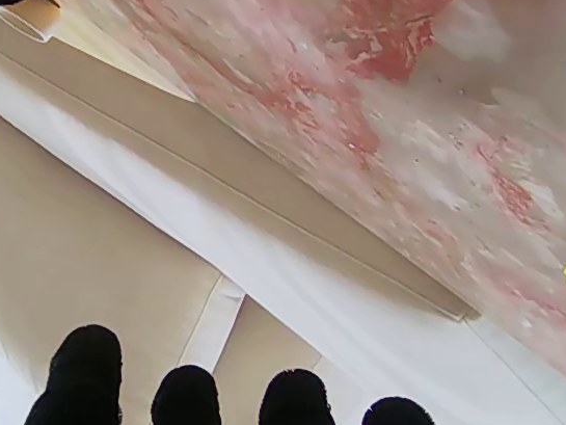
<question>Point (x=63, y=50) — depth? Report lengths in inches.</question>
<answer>26.3 in</answer>
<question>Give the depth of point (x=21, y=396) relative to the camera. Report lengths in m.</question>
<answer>0.549 m</answer>
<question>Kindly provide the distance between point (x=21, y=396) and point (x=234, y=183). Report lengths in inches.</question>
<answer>12.5 in</answer>
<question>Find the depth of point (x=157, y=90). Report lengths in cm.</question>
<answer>62.9 cm</answer>
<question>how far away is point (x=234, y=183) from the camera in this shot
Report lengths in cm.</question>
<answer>58.7 cm</answer>
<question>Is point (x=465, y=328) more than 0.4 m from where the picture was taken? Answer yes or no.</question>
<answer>yes</answer>
